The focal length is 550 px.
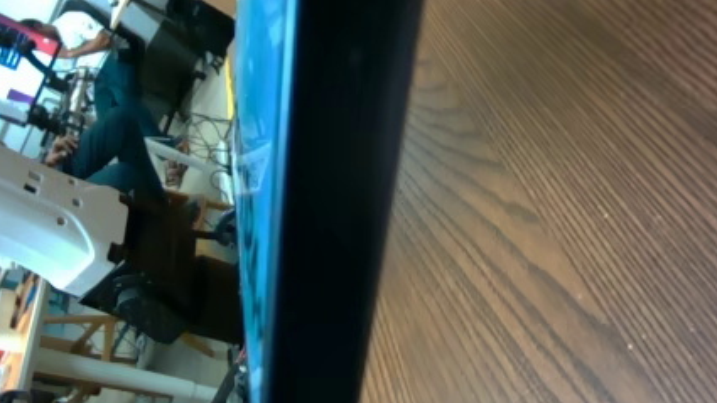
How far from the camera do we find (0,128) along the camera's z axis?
255.0cm

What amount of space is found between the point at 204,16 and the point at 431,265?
3.51 metres

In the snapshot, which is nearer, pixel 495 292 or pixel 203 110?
pixel 495 292

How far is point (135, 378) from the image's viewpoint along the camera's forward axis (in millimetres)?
1960

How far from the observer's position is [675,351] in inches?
9.49

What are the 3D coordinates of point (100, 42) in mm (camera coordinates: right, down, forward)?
(-1642, -1012, 3289)

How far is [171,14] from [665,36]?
3.57 metres

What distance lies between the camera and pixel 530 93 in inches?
13.75

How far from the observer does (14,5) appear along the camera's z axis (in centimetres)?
323.1

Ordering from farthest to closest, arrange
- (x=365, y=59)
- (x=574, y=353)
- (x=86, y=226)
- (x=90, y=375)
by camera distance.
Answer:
(x=90, y=375), (x=86, y=226), (x=574, y=353), (x=365, y=59)

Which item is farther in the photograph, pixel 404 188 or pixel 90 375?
pixel 90 375

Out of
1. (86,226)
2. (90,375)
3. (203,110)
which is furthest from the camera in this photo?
(203,110)

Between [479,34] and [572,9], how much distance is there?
0.07m

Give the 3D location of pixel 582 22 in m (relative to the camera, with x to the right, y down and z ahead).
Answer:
(0.131, -0.106, 0.339)

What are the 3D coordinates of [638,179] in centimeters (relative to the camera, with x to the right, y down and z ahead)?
(13.3, -1.1, 27.9)

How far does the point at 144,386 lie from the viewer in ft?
6.46

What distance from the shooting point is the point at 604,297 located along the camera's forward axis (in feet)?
0.89

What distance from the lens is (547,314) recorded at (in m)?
0.29

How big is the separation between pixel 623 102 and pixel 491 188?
8.4 cm

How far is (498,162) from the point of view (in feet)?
1.15

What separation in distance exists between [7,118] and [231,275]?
2.29 metres

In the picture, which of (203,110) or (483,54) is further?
(203,110)

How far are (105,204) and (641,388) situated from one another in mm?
321
